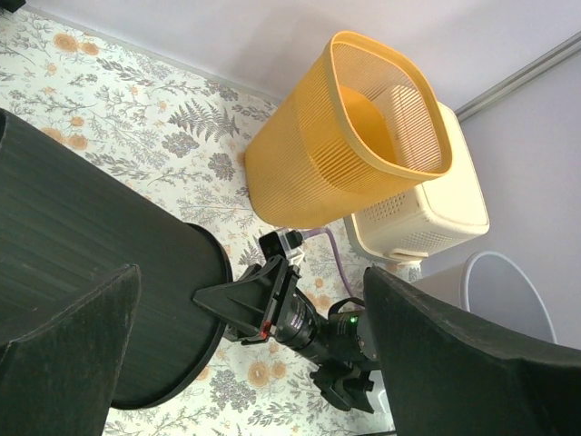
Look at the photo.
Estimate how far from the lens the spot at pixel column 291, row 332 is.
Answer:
0.454 metres
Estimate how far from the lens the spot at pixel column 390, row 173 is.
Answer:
0.581 metres
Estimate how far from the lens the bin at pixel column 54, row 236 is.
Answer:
0.279 metres
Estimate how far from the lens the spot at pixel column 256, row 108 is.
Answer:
0.877 metres
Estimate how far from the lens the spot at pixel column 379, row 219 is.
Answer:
0.843 metres
